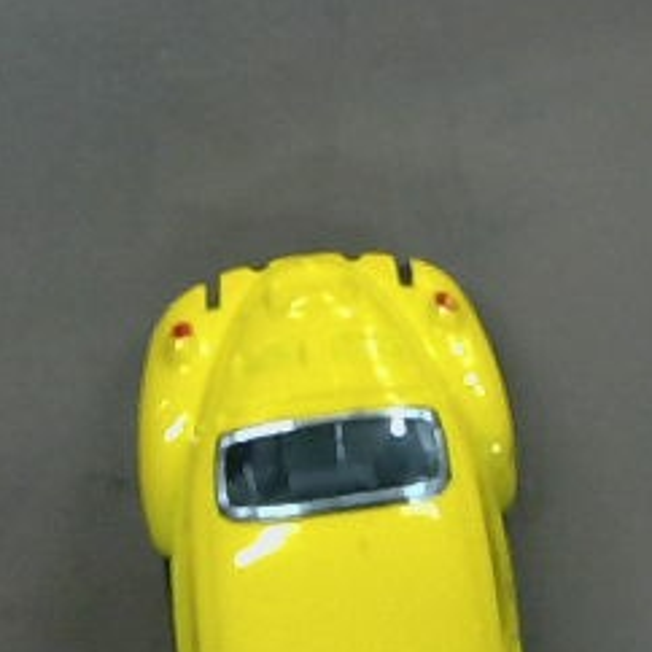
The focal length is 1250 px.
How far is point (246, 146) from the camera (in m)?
0.168
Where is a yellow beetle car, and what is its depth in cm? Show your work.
Location: (327, 435)
Endpoints: (174, 612), (509, 579)
Size in pixels = √((509 − 174)² + (612 − 579)²) = 337 px
True size ≈ 4.0 cm
Distance = focal length × true size / size in pixels = 1250 × 4.0 / 337 = 14.8 cm
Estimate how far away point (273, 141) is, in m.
0.168
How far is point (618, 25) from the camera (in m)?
0.169
